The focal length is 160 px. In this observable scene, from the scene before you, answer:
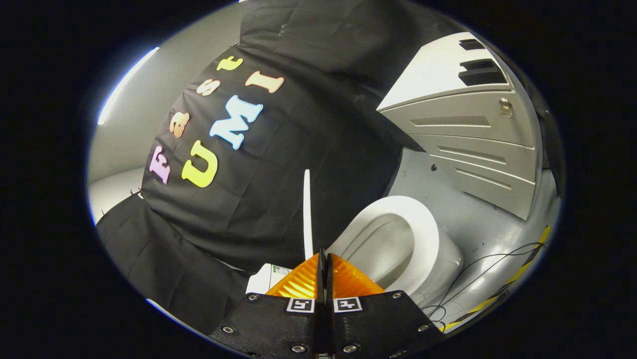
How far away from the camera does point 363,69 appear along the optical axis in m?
0.69

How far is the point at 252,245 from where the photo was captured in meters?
1.00

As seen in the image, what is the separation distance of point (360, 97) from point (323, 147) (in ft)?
1.67

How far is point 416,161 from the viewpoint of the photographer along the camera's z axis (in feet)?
3.47

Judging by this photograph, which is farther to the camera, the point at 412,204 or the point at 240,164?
the point at 240,164

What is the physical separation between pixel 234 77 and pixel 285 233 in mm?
1412

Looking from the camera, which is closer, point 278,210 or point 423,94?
point 423,94

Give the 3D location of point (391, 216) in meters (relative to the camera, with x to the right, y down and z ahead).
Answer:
(0.165, 0.085, 0.375)

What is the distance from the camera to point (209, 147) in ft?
2.87

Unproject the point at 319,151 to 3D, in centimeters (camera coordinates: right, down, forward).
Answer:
(-3.8, -26.2, 106.7)

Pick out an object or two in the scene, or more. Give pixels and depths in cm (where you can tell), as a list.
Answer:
- toilet lid (307, 209)
- label (279, 270): 48.8 cm
- white toilet (438, 264)

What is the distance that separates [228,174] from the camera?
930mm

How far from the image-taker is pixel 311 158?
3.477 feet

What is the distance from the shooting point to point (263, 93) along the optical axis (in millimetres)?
913

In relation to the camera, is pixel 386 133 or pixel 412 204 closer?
pixel 412 204

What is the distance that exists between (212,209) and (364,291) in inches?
45.14

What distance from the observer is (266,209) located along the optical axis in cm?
102.0

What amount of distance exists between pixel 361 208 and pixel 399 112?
961mm
